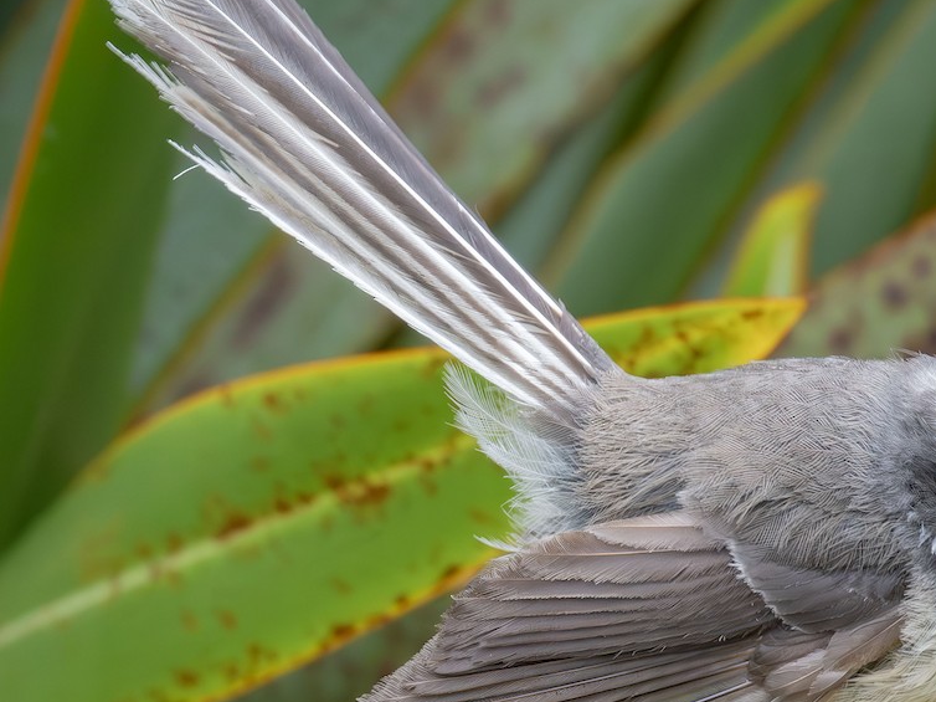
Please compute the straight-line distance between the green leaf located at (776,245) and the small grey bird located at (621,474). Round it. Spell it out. four centimetres
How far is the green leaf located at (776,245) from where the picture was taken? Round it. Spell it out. thirty-two centimetres
